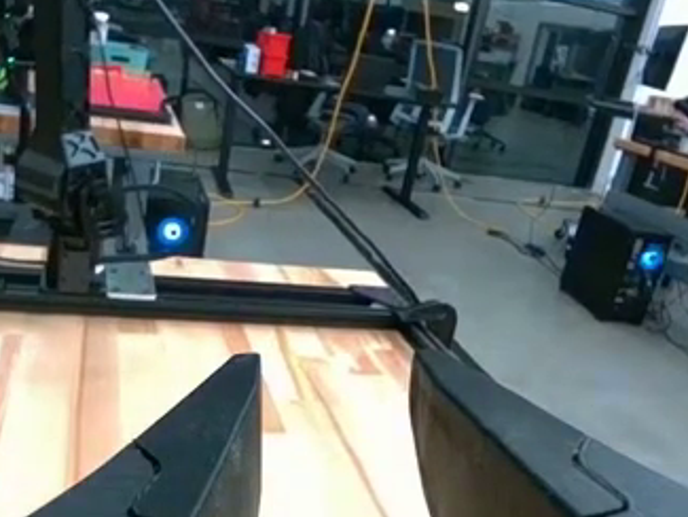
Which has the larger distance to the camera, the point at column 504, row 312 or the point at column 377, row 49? the point at column 377, row 49
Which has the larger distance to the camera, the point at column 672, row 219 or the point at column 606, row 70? the point at column 606, row 70
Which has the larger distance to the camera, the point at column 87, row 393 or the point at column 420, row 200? the point at column 420, row 200
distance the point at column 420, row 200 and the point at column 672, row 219 6.4 feet
